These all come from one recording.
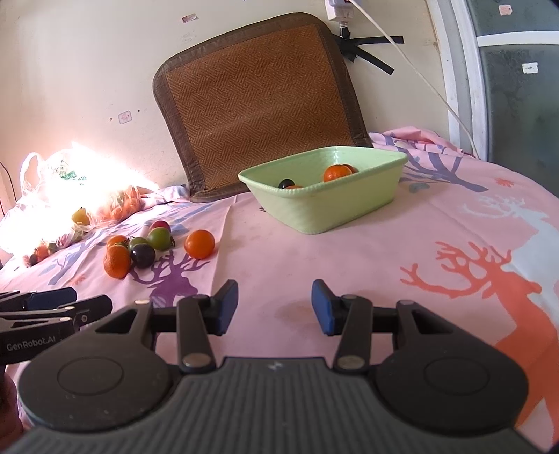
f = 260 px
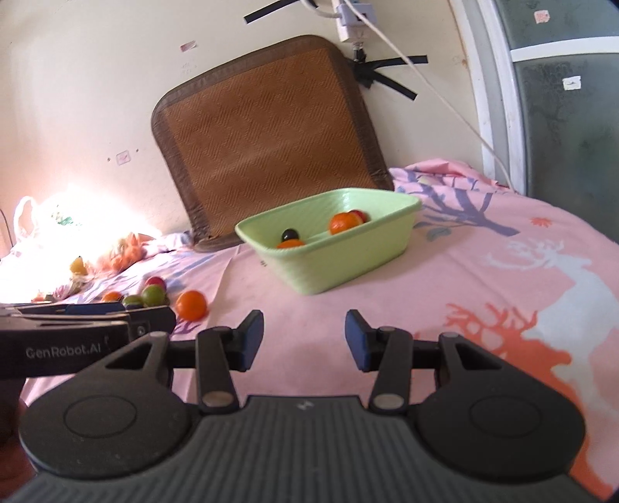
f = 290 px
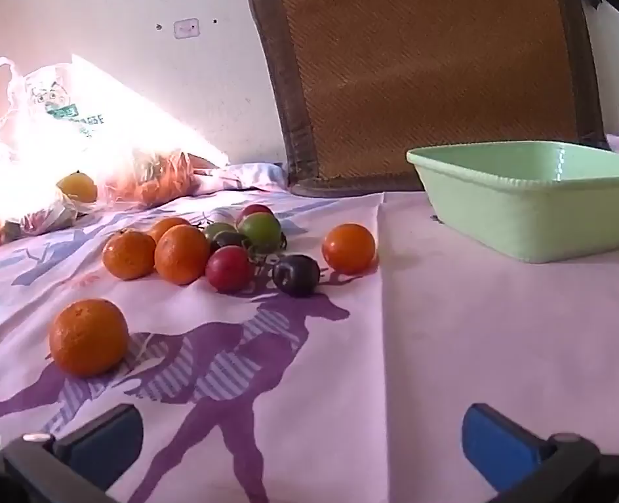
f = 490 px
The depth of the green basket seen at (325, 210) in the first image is 0.238 m.
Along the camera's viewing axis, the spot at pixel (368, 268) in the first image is 0.192 m out.
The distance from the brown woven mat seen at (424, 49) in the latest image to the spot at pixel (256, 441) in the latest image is 0.484 m.
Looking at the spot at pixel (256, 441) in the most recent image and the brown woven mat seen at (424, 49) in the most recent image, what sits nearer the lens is the spot at pixel (256, 441) in the most recent image.
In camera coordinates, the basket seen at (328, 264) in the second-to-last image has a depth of 0.241 m.
